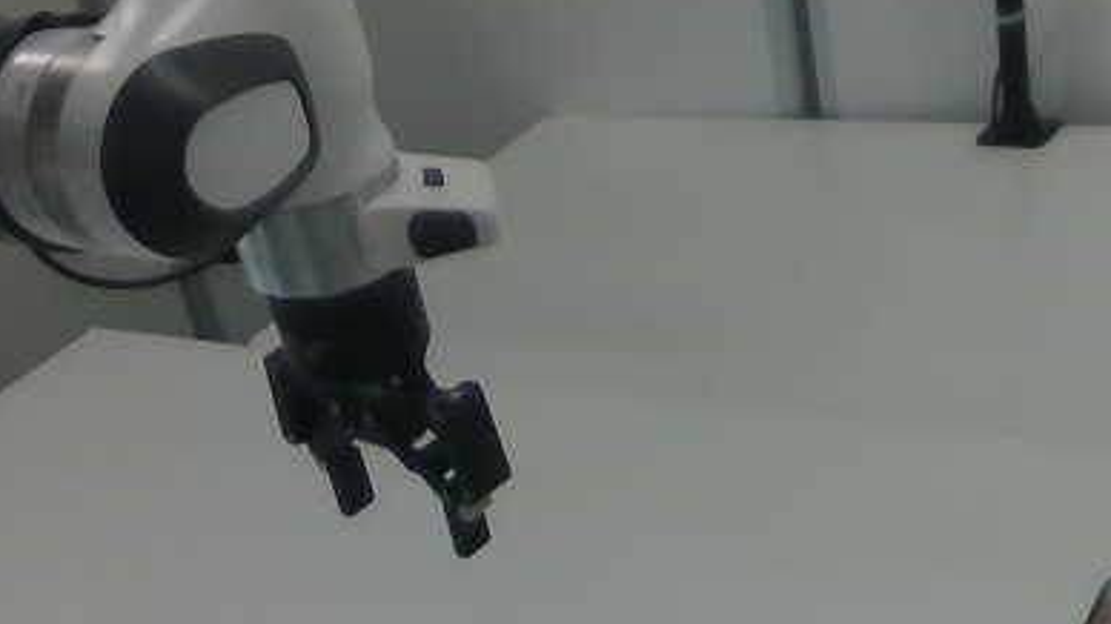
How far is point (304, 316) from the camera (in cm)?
85.3
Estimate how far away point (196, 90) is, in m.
0.717
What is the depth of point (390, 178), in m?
0.838
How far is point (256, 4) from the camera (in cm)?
75.3
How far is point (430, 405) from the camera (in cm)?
88.4
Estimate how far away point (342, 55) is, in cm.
79.3
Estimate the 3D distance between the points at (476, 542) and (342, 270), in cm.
17.2
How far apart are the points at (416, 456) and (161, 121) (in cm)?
24.5
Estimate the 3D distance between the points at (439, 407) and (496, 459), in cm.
4.7
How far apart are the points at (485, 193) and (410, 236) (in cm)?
4.3
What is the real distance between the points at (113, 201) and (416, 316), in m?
0.199
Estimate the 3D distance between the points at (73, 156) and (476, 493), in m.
0.268
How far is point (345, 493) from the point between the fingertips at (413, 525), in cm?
4.6
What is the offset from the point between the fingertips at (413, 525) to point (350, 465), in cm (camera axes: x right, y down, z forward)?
-3.7, -3.4, 1.1
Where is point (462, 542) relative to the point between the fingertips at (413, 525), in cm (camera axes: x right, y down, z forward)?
3.2, 0.8, -4.0
